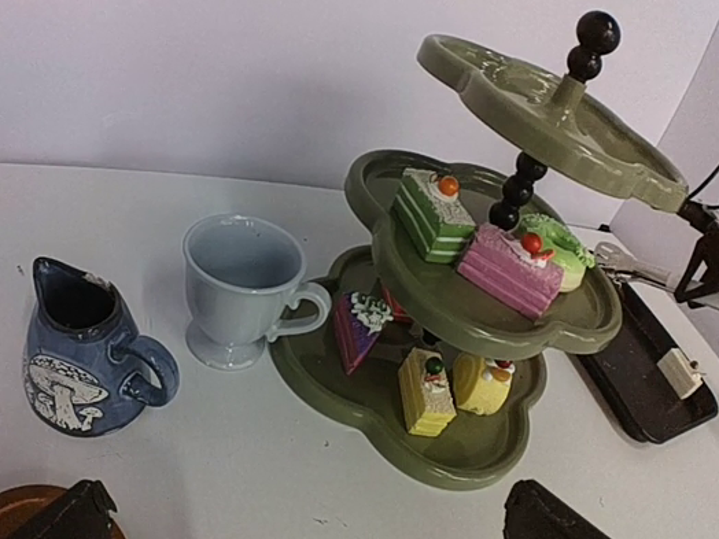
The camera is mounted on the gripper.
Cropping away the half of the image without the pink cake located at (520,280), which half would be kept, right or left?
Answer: right
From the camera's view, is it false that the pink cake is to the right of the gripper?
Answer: no
